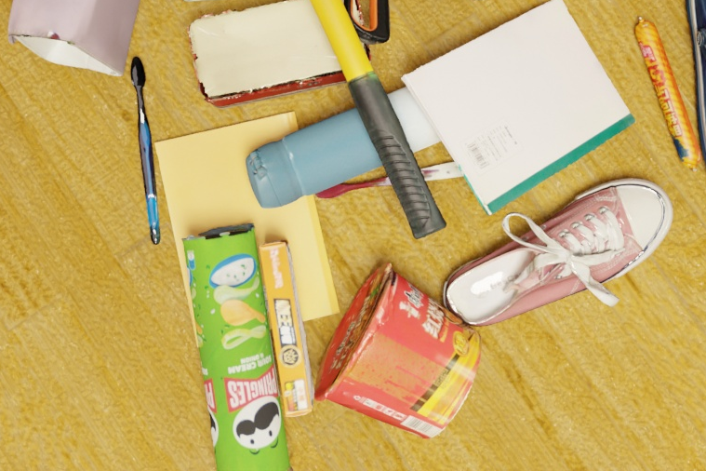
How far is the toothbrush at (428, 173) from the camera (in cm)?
84.8
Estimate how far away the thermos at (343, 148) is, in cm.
81.9
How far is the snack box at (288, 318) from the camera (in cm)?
79.2
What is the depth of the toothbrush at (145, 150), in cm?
85.3
